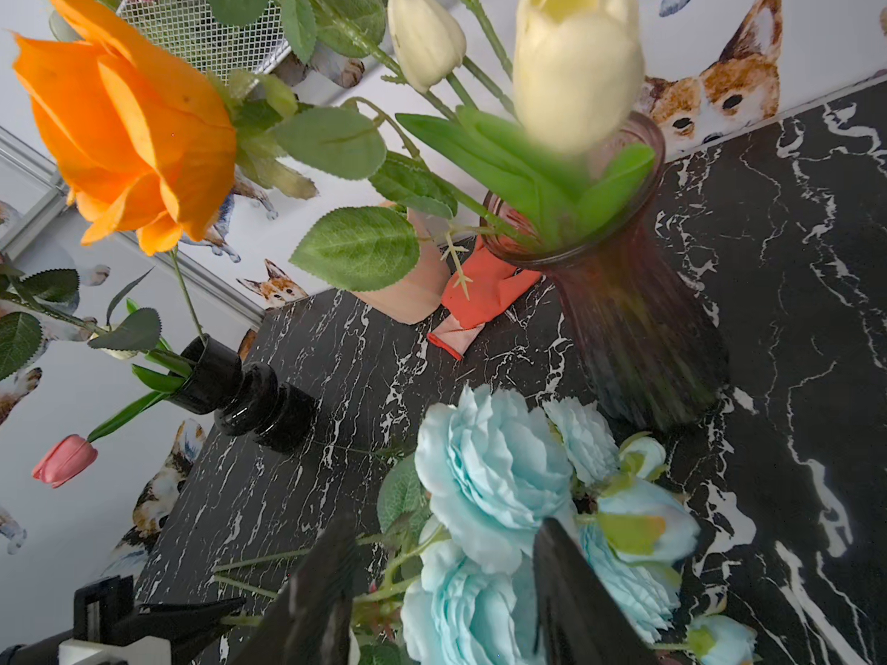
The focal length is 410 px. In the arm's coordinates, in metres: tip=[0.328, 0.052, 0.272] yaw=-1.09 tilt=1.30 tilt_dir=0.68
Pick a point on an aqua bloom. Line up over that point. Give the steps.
Aqua bloom: pixel (491, 459)
Where the gripper would land: (693, 659)
Error right in the image ≈ -0.024 m
Error up in the image ≈ 0.051 m
Image right, in the arm's axes = (cos(yaw), sin(yaw)) = (cos(-1.09), sin(-1.09)) = (0.462, -0.887)
Image up, in the arm's axes = (-sin(yaw), cos(yaw)) = (0.887, 0.462)
Move = error right × image right + error up × image up = -0.024 × (0.462, -0.887) + 0.051 × (0.887, 0.462) = (0.034, 0.045) m
Goal = tip + move = (0.328, 0.052) + (0.034, 0.045) = (0.362, 0.097) m
Length of the move = √(0.034² + 0.045²) = 0.056 m
Lined up to begin with (within 0.02 m)? 0.056 ≥ 0.02, so no
